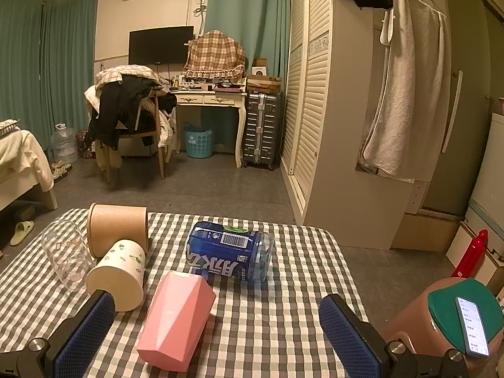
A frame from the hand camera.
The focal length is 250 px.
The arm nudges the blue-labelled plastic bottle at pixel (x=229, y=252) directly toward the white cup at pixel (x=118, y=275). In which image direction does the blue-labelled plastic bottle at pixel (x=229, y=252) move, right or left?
Left

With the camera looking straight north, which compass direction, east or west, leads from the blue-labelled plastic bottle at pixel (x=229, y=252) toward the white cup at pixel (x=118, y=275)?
West

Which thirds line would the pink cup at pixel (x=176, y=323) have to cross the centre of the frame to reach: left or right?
Right

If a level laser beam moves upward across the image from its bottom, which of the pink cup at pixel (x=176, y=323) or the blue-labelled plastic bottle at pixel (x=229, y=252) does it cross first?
The pink cup

